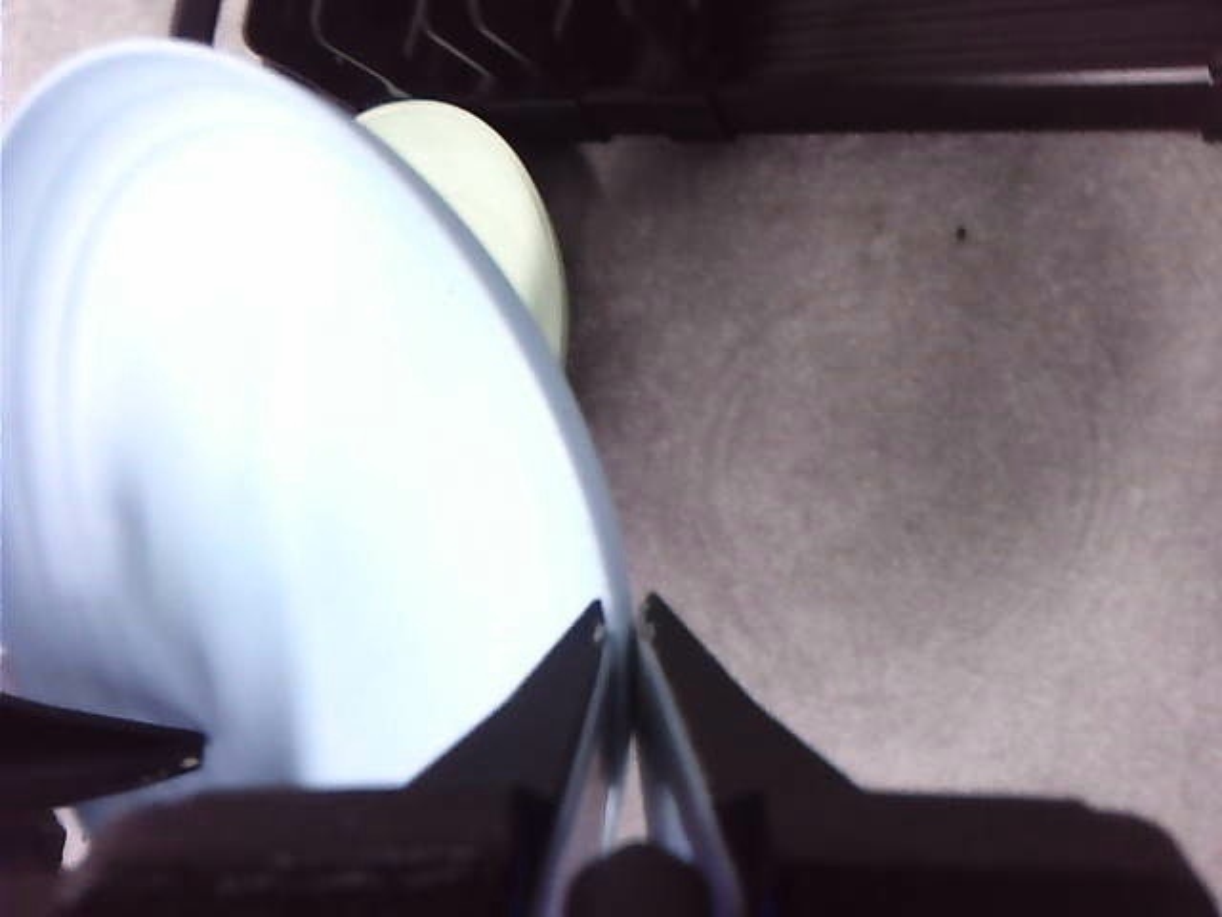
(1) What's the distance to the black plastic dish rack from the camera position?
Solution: approximately 29.9 cm
